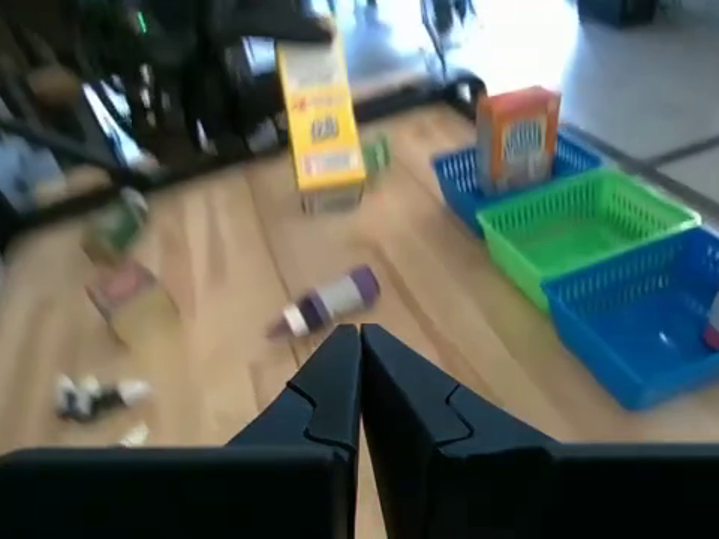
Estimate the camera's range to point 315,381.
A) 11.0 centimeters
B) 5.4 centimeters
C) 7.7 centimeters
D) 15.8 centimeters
C
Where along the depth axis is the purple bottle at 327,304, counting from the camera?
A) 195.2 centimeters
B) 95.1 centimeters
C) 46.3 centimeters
C
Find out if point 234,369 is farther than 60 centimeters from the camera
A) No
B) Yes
A
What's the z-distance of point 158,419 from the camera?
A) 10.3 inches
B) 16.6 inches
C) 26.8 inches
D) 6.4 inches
B
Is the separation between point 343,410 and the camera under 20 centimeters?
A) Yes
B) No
A
